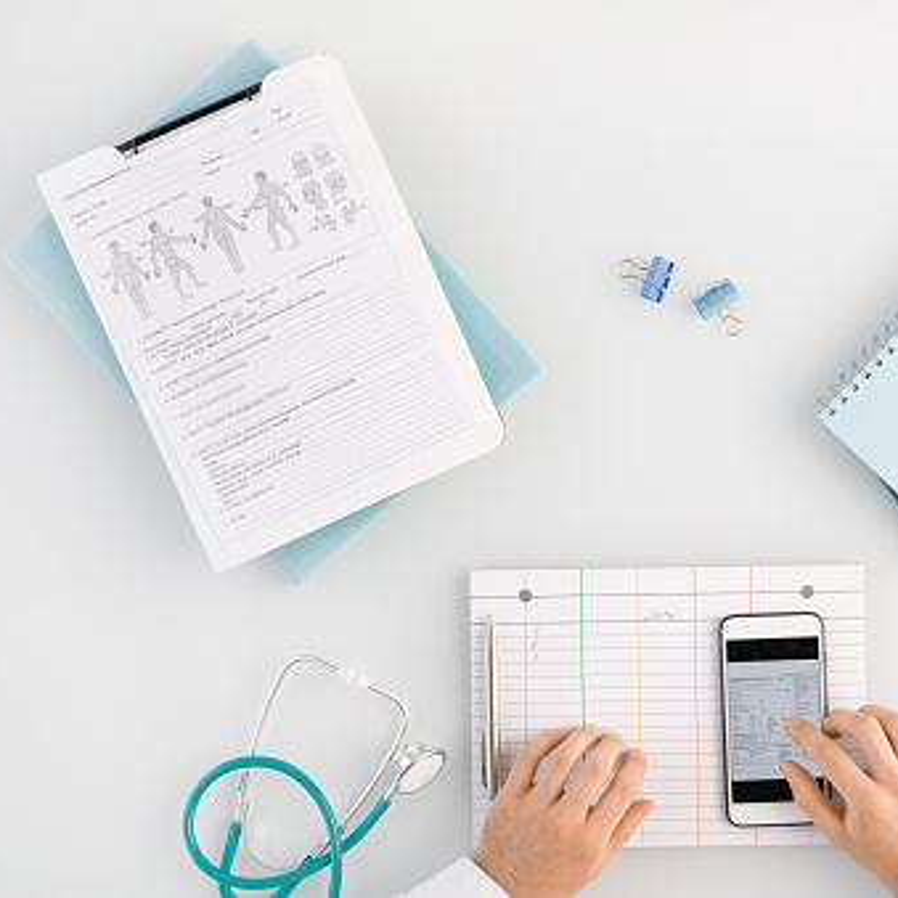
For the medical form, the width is 0.22 m.
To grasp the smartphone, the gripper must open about 0.07 m.
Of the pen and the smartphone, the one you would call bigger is the smartphone.
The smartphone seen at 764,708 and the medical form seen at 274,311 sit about 0.45 m from each other.
